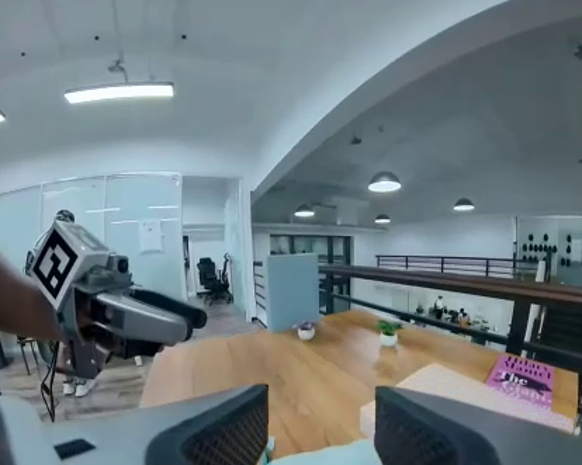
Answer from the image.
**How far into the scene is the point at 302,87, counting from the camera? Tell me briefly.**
Roughly 6.8 ft.

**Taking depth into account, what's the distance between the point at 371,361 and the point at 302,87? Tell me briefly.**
That's roughly 8.0 ft.

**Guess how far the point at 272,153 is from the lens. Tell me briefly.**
Looks like 9.1 ft.

